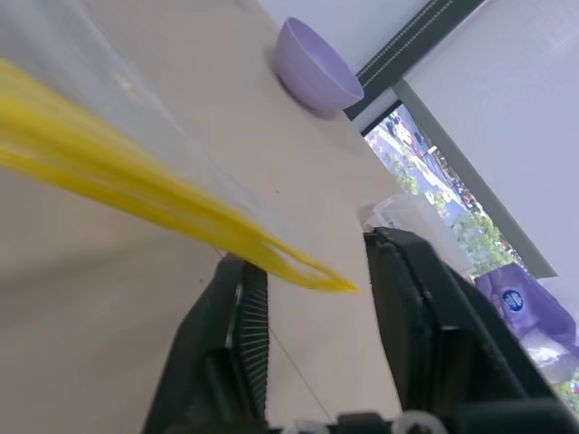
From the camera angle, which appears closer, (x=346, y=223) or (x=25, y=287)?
(x=25, y=287)

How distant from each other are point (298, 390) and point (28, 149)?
167mm

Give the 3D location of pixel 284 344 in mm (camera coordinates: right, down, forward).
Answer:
(0, 71, 195)

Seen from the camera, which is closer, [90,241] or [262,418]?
[262,418]

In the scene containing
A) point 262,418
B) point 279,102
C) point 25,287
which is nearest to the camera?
point 262,418

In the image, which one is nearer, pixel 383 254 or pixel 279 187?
pixel 383 254

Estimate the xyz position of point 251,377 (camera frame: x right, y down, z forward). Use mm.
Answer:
(-6, 30, 66)

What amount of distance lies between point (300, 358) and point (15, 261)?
0.465ft

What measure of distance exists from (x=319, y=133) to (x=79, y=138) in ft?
1.18

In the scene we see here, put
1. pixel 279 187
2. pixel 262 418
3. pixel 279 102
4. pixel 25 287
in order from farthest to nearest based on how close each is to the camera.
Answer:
pixel 279 102 > pixel 279 187 > pixel 25 287 > pixel 262 418

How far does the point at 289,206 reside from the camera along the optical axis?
0.28 metres

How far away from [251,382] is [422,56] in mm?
775

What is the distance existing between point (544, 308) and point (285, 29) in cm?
41.2

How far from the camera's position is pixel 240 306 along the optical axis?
0.07 meters

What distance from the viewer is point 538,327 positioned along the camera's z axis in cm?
36.2

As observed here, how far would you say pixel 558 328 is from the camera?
0.36 m

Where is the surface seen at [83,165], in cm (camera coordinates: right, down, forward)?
(-3.8, -1.0, 6.7)

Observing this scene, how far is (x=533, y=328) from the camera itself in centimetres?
36.3

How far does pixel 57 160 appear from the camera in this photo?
2.57 inches

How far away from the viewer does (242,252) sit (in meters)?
0.08

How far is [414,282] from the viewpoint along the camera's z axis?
2.63 inches

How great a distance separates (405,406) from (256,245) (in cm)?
4.3

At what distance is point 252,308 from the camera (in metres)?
0.07
